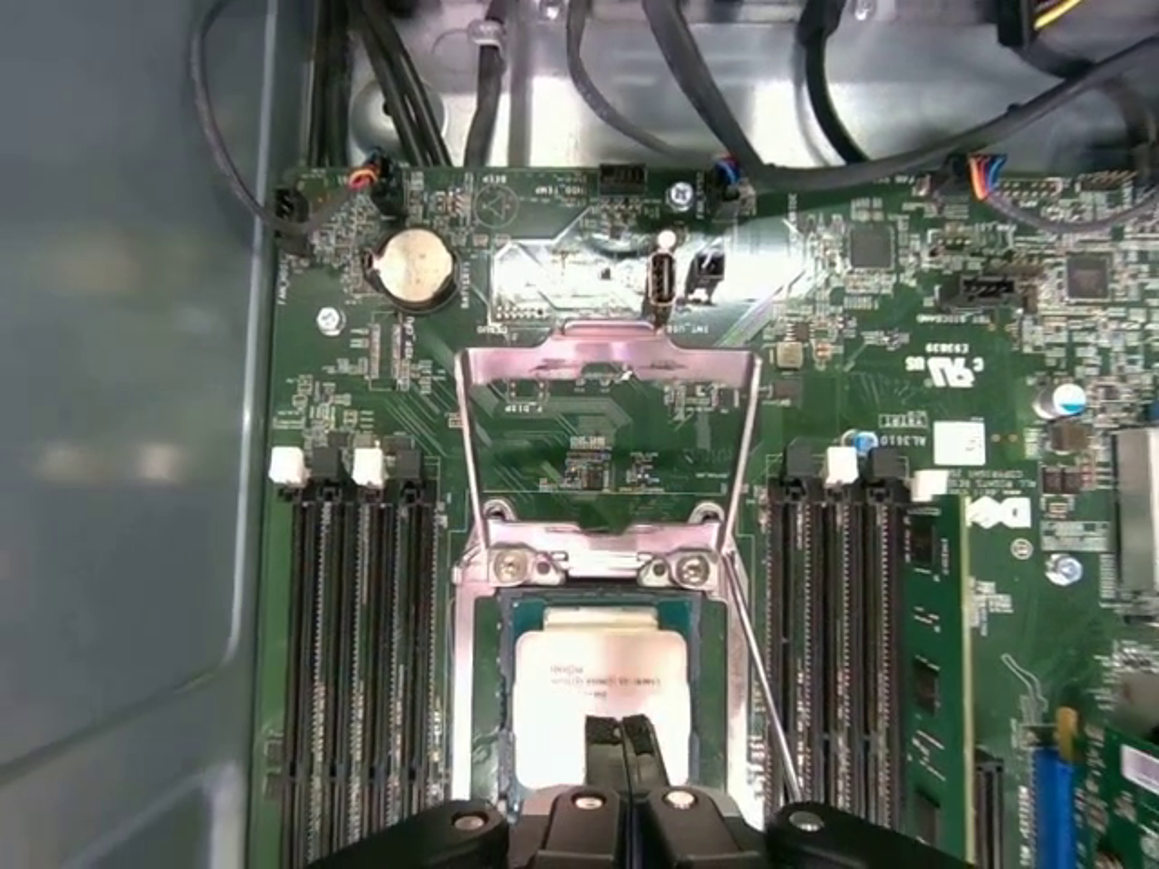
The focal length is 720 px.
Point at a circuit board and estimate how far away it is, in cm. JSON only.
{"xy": [944, 601], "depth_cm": 16.0}
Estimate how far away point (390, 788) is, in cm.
18.3
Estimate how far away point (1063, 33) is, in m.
0.175
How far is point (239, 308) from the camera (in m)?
0.183
